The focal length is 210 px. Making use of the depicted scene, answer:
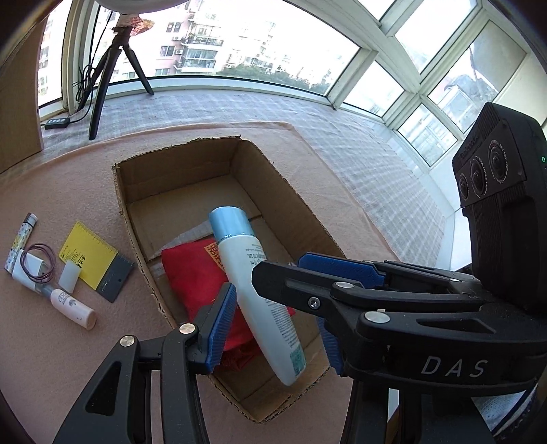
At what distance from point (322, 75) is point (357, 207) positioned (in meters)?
0.596

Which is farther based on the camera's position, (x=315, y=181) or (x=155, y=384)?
(x=315, y=181)

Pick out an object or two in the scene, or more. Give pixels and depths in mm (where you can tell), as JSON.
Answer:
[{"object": "yellow card", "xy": [85, 253]}, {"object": "tripod", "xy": [106, 71]}, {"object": "box", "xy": [178, 167], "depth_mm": 219}, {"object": "white tube", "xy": [72, 308]}, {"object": "pink mat", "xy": [68, 358]}, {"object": "bottle", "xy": [245, 260], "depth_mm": 136}]

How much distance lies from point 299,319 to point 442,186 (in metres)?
1.461

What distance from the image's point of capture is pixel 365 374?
40 millimetres

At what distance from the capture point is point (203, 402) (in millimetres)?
138

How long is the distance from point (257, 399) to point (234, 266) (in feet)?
0.406

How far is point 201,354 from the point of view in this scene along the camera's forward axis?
6.6 centimetres

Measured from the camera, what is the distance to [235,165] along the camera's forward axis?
0.274 metres

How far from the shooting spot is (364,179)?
490 mm

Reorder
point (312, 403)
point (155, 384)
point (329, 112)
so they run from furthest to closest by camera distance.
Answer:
point (329, 112) → point (312, 403) → point (155, 384)

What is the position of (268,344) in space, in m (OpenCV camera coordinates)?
(-0.004, 0.070, 0.120)

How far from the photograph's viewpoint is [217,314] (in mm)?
87

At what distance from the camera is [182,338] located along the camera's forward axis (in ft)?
0.227

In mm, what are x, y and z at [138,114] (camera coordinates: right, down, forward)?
(-257, -225, 289)

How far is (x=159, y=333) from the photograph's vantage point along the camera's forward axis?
157 millimetres

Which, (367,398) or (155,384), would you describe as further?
(155,384)

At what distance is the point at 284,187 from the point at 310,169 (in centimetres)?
18.1
